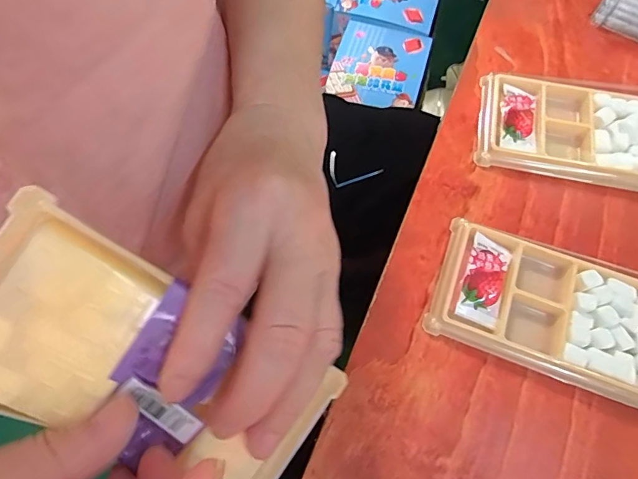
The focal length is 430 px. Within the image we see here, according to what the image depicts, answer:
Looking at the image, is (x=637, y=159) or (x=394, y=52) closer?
(x=637, y=159)

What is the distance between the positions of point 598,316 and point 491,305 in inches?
2.39

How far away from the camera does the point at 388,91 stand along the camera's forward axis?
0.68 m

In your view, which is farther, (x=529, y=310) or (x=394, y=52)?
(x=394, y=52)

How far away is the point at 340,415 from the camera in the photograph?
0.25 meters

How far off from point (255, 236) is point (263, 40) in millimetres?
135

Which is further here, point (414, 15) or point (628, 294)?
point (414, 15)

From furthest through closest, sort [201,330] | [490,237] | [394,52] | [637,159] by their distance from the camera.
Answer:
[394,52]
[637,159]
[490,237]
[201,330]

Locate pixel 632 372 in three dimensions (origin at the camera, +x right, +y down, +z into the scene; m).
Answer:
(0.178, 0.076, 0.254)

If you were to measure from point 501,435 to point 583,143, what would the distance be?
21.1 centimetres

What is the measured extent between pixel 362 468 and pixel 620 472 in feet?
0.47

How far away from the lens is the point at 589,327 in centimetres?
25.9

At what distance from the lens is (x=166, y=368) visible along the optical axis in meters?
0.15

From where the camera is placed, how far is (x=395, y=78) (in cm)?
67.9

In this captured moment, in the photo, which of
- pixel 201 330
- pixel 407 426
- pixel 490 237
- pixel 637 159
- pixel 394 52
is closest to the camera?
pixel 201 330

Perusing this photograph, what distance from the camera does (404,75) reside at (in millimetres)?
682

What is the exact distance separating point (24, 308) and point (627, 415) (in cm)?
31.0

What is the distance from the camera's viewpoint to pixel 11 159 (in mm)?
156

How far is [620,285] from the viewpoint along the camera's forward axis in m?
0.27

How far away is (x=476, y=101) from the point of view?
0.34m

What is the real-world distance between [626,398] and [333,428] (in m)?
0.17

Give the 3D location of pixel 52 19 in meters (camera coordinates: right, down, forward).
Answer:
(-0.096, -0.079, 0.148)

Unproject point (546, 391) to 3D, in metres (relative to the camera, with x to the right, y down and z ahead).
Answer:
(0.132, 0.089, 0.257)
